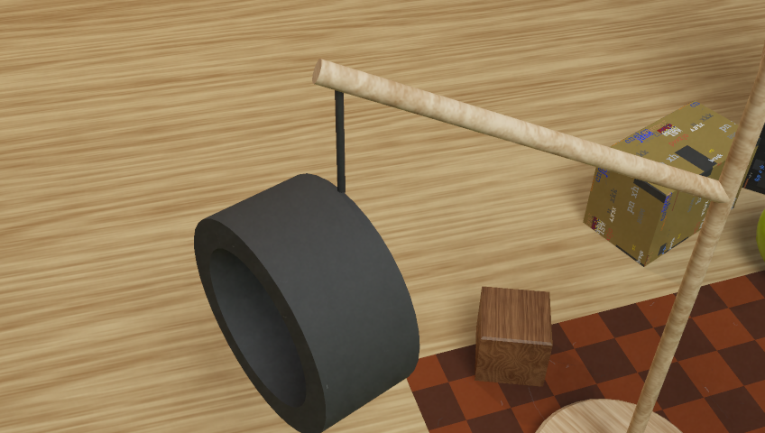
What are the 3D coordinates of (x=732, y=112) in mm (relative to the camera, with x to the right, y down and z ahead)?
(351, -104, 863)

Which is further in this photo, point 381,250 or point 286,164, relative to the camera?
point 286,164

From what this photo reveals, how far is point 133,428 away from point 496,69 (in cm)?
53.1

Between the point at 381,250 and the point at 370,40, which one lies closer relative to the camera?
the point at 381,250

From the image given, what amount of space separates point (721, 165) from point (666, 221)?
6.4 cm

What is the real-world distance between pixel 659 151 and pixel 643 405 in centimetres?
26.3

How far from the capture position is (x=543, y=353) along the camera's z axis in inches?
23.07

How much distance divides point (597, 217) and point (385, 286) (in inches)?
16.59

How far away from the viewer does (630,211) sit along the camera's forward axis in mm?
687

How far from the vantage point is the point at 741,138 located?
0.36 meters

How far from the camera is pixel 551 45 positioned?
3.119 ft

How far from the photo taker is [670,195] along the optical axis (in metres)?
0.65

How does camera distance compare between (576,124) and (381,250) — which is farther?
(576,124)

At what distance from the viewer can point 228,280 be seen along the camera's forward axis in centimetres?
39.8

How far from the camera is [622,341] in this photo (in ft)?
2.11

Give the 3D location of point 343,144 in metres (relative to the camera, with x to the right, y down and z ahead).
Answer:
(-0.015, -0.028, 0.339)

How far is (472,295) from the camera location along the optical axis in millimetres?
677
